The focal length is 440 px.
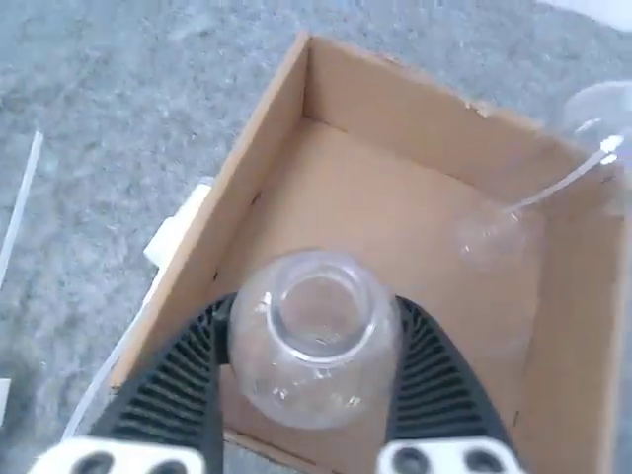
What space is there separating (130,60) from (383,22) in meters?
0.15

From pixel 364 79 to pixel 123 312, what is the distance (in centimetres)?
14.1

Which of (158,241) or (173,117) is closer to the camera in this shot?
(158,241)

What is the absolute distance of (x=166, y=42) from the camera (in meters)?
0.24

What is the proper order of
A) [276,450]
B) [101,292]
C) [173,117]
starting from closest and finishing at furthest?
[276,450], [101,292], [173,117]

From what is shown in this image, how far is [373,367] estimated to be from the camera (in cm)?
11.2

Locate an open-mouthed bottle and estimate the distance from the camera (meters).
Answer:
[315,347], 0.108 meters

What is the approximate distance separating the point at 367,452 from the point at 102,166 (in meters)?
0.17

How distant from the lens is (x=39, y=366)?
17.1 cm

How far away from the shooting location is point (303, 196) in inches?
8.46

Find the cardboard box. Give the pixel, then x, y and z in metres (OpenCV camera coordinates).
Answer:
(415, 110), at (0.040, -0.058, 0.201)

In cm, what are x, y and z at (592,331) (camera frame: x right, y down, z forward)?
(9.7, 3.4, 16.3)

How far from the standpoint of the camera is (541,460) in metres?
0.16

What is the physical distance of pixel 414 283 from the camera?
0.674 feet

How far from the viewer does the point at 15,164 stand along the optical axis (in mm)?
203

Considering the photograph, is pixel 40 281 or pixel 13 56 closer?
pixel 40 281

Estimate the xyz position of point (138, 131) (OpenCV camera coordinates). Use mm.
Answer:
(-91, -52, 219)

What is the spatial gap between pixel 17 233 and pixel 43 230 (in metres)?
0.01

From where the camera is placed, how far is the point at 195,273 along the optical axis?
0.516ft
